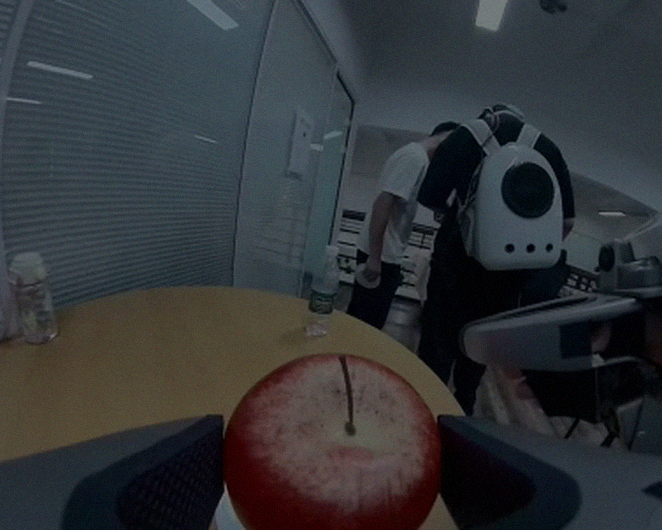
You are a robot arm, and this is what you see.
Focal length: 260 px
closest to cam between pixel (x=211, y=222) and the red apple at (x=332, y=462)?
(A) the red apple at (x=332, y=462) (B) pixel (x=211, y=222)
(A) the red apple at (x=332, y=462)
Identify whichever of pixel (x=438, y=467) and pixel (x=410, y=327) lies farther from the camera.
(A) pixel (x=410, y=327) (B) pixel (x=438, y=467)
(A) pixel (x=410, y=327)
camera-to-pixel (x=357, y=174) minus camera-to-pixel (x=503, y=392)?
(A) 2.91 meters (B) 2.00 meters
(B) 2.00 meters
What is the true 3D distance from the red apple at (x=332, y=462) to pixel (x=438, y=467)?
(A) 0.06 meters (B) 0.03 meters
(B) 0.03 meters
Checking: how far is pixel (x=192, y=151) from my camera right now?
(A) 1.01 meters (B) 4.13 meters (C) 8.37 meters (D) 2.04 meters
(A) 1.01 meters
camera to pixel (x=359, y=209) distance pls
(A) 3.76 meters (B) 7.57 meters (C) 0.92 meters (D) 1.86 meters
(A) 3.76 meters
